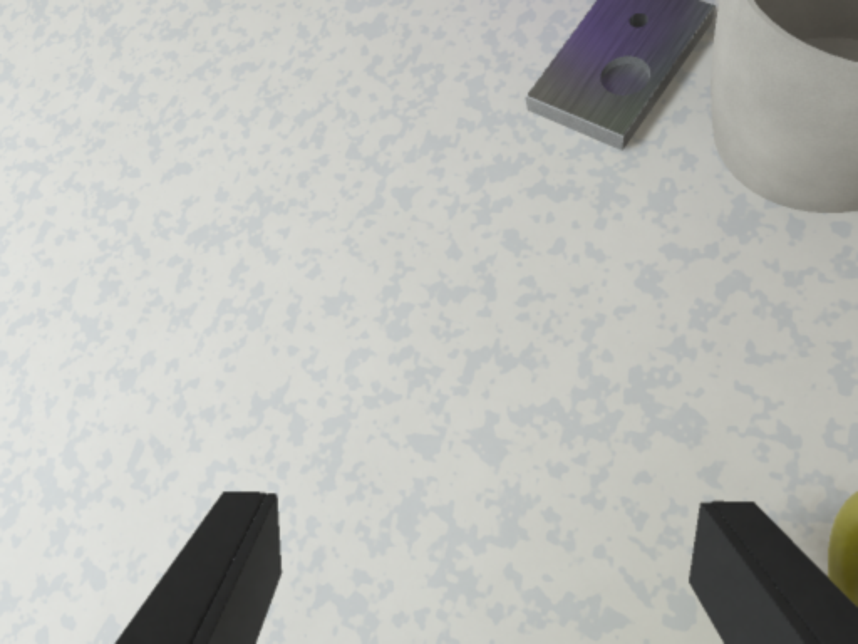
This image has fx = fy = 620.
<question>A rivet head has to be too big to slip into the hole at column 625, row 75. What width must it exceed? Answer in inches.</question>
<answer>1</answer>
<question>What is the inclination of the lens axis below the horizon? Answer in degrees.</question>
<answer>65</answer>
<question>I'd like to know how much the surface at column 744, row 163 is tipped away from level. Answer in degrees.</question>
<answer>81</answer>
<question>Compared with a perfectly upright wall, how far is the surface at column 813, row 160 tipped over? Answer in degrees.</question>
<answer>5</answer>
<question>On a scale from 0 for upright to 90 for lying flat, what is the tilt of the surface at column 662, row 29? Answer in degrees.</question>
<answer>90</answer>
